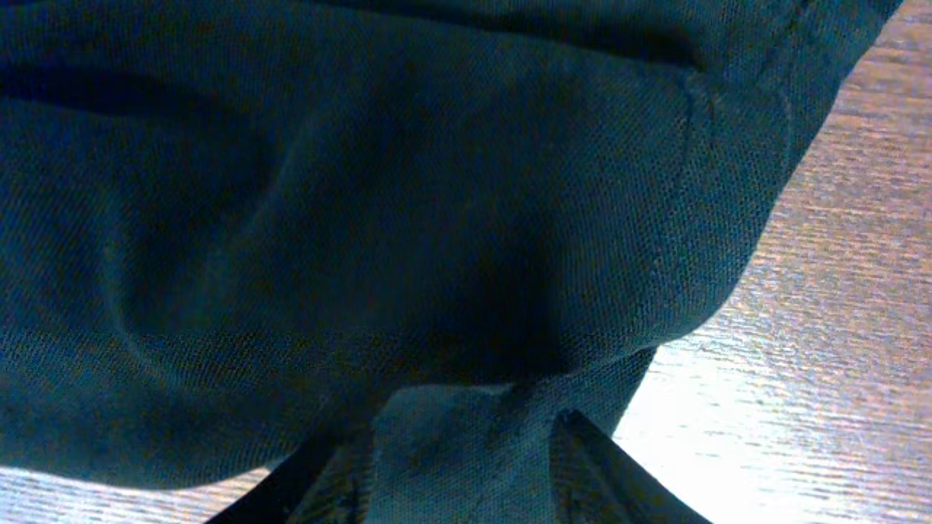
Input: To get the tool pointing straight at the black fabric located at (380, 213), which way do I go and by how much, in cm? Leave out the unit. Use signs: + is right and up.
Output: (-2, 4)
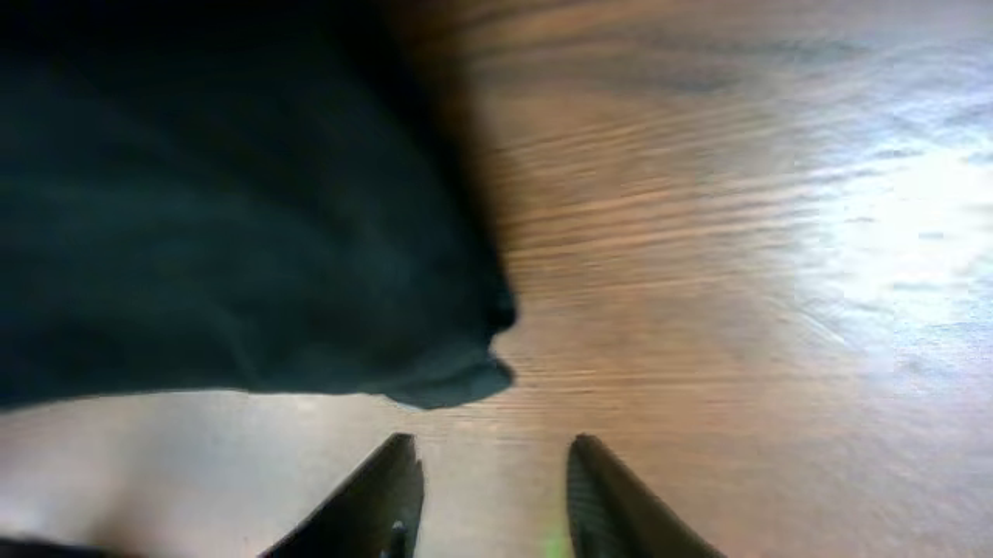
Input: To get the tool pointing straight at the black fabric located at (250, 253), which way do I go and by how much, in cm? Leave out the unit. Use signs: + is right and up.
Output: (-6, 2)
